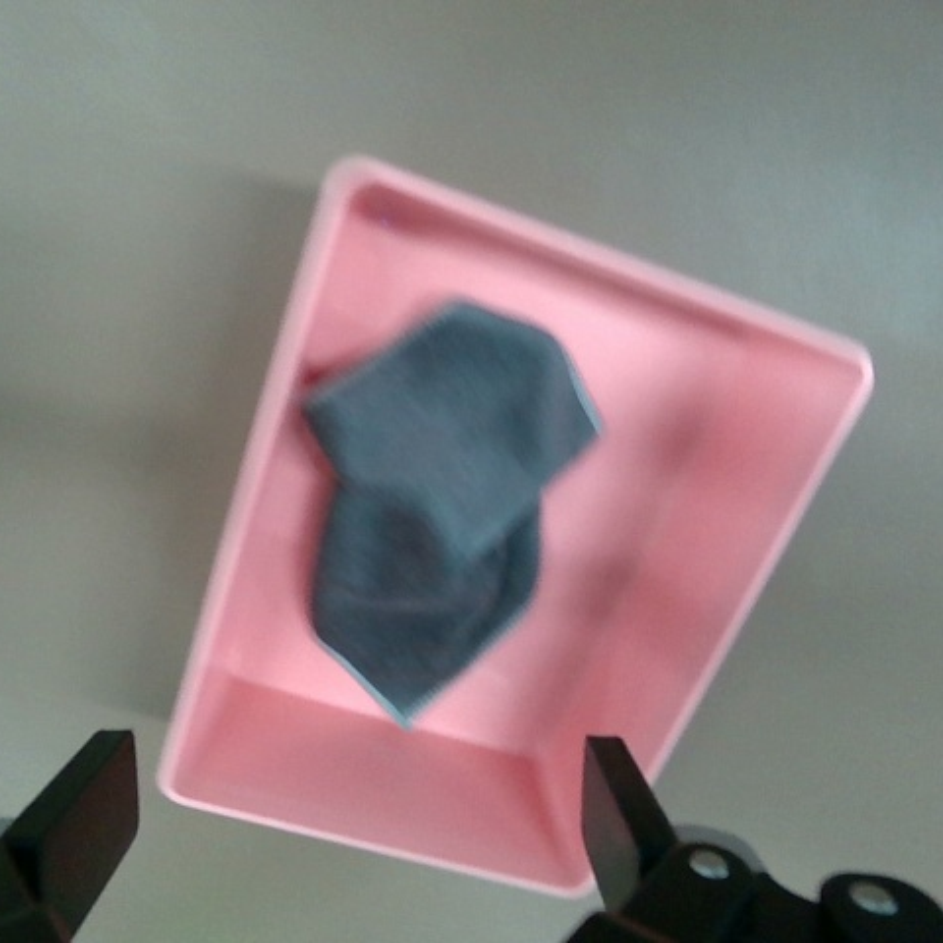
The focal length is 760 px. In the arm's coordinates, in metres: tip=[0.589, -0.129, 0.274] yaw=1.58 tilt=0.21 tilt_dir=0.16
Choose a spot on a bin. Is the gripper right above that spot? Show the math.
Bin: pixel (374, 796)
Where the gripper would land: (375, 436)
Error right in the picture: about -0.007 m
Error up in the picture: about -0.205 m
Picture right, in the arm's axes = (cos(yaw), sin(yaw)) = (cos(1.58), sin(1.58)) = (-0.009, 1.000)
Picture up, in the arm's axes = (-sin(yaw), cos(yaw)) = (-1.000, -0.009)
Move = error right * picture right + error up * picture up = -0.007 * (-0.009, 1.000) + (-0.205) * (-1.000, -0.009) = (0.205, -0.005) m
Target = tip + move = (0.589, -0.129) + (0.205, -0.005) = (0.794, -0.134) m
Distance to move = sqrt(0.205^2 + (-0.005)^2) = 0.205 m
Lined up (within 0.02 m)? 0.205 >= 0.02, so no
